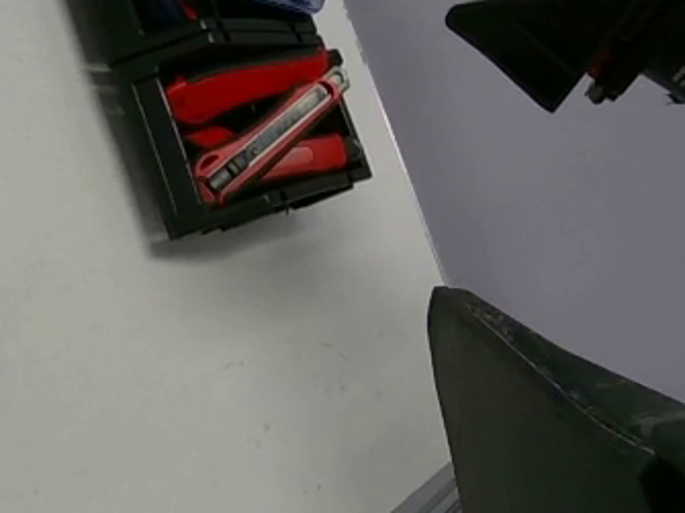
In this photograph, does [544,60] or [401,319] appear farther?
[401,319]

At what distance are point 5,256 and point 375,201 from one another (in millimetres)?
417

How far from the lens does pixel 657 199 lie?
0.804 meters

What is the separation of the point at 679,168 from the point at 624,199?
0.185 feet

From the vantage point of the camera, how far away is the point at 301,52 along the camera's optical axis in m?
0.584

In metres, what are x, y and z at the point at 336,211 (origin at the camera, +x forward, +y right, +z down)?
(0.717, -0.007, -0.040)

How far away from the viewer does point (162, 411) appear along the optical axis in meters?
0.490

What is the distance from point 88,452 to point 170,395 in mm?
73

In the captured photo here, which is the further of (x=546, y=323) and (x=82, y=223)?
(x=546, y=323)

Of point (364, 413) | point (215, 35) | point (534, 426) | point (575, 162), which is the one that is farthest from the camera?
point (575, 162)

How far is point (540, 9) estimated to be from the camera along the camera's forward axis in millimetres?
421

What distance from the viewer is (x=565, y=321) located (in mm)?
868

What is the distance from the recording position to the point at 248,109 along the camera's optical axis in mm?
574

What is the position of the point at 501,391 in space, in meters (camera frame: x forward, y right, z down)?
(0.114, 0.021, 0.018)

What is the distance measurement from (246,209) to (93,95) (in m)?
0.129

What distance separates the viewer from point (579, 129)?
2.715 ft

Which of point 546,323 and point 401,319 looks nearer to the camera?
point 401,319

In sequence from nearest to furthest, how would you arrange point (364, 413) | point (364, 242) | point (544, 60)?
point (544, 60) < point (364, 413) < point (364, 242)

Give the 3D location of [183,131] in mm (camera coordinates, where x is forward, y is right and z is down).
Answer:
(544, -110, -86)

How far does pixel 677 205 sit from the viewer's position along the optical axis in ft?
2.612

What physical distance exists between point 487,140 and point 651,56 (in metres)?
0.447

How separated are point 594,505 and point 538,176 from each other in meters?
0.795

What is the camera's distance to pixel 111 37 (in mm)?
501
